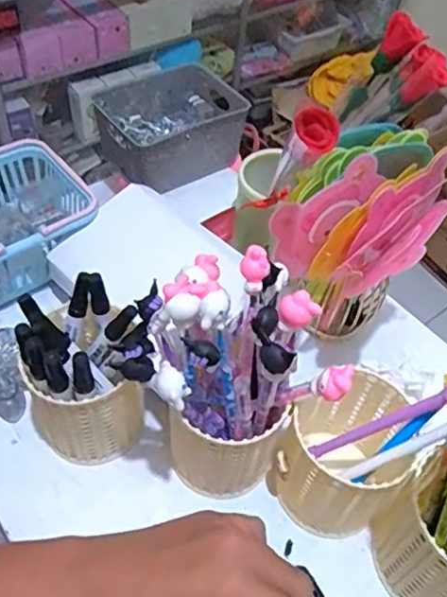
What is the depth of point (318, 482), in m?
0.373
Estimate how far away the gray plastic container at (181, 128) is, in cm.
63.0
